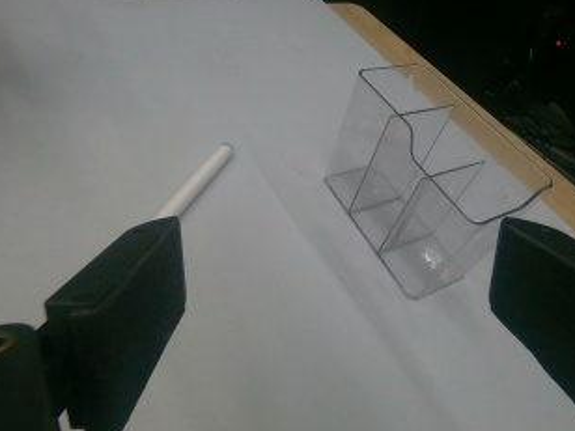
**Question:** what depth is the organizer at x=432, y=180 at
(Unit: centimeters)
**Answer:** Close to 23.4 centimeters.

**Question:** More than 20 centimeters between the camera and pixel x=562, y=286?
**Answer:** no

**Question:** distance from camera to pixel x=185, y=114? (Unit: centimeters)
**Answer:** Maybe 36.5 centimeters.

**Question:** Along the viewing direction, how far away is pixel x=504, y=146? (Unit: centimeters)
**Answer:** Maybe 25.3 centimeters.

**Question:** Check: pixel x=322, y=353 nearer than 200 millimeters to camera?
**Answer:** no

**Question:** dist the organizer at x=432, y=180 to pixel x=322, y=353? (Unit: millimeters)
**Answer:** They're about 122 millimeters apart.

